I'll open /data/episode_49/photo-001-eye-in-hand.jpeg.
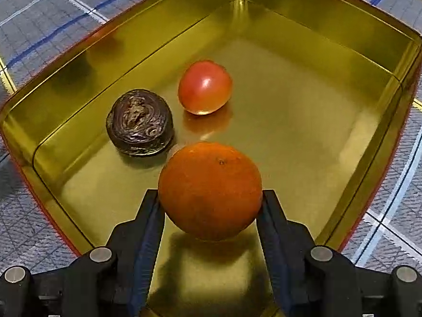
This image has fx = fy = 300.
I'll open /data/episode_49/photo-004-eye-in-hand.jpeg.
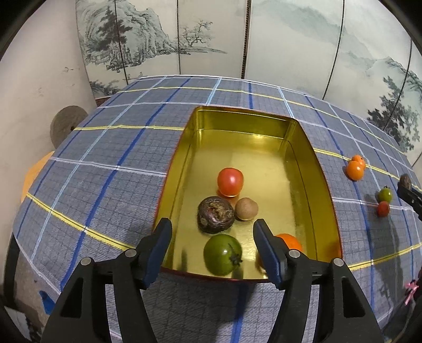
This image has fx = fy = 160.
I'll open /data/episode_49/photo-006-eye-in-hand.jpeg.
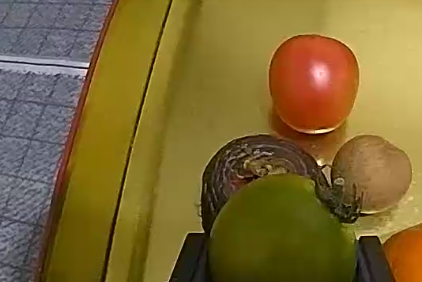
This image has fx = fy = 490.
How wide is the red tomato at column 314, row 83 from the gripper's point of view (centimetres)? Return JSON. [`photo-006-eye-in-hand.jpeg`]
{"estimate_cm": 3.0}

